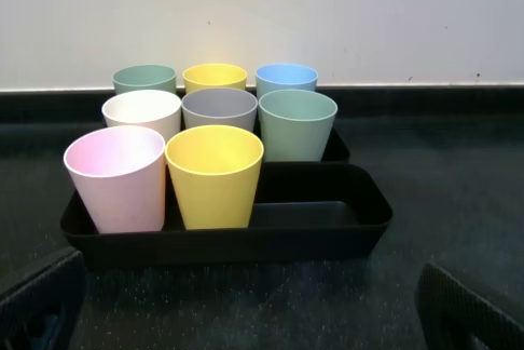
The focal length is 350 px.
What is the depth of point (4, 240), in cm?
30.5
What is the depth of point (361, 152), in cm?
43.2
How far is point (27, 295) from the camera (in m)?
0.07
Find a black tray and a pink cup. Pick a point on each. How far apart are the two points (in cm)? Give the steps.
Black tray: at (320, 217), depth ≈ 32.8 cm
Pink cup: at (114, 157), depth ≈ 28.9 cm
Difference across the image ≈ 18.8 cm
Depth difference = 32.8 - 28.9 = 3.9 cm
Total distance = sqrt(difference across the image^2 + depth difference^2) = sqrt(18.8^2 + 3.9^2) = 19.2 cm
